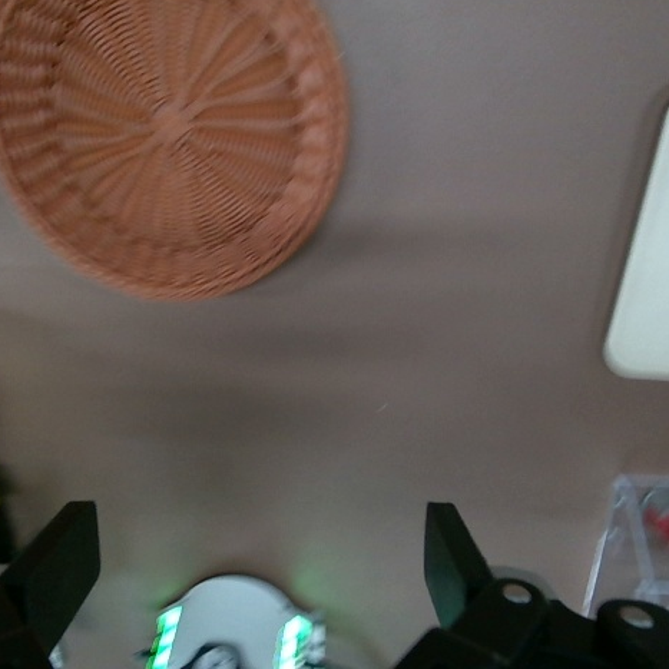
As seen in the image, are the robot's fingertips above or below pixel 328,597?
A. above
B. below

A

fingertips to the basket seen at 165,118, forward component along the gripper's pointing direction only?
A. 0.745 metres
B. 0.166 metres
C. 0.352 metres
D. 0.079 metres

C

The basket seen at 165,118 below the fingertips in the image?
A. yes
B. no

B

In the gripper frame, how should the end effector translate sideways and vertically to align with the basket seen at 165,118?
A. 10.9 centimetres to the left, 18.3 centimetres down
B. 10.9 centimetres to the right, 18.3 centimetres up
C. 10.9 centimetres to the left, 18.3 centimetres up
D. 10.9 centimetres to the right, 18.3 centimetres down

C

